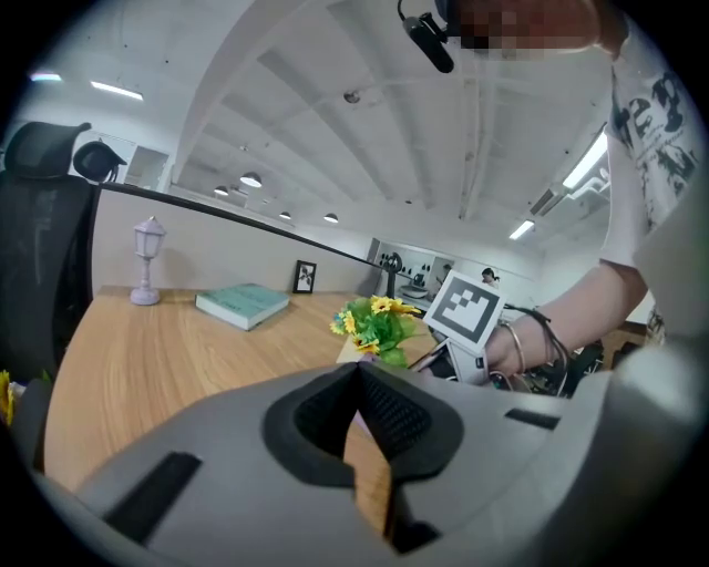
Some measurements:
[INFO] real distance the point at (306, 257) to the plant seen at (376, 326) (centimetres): 60.2
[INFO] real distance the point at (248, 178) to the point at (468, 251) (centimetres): 633.0
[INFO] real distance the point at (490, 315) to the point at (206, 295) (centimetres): 52.3
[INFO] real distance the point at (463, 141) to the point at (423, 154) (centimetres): 100.1
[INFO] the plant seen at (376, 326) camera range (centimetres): 26.0
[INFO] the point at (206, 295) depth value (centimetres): 32.6
